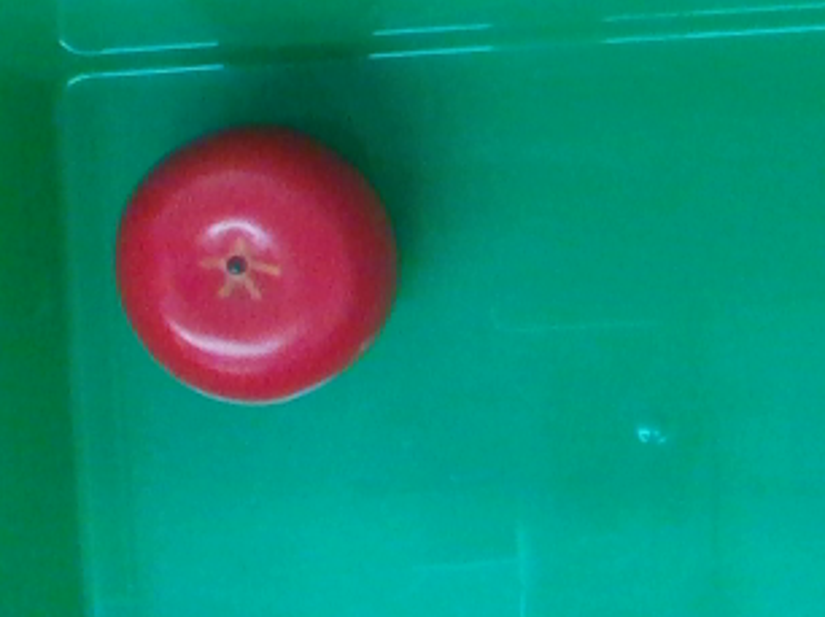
Operator: Measure the width of the smooth red fruit seen at (257, 257) from the image.
Robot: Close to 7.1 centimeters.
Operator: What depth would a depth sensor at the camera report for the smooth red fruit seen at (257, 257)?
Robot: The smooth red fruit seen at (257, 257) sits about 41.8 centimeters away.
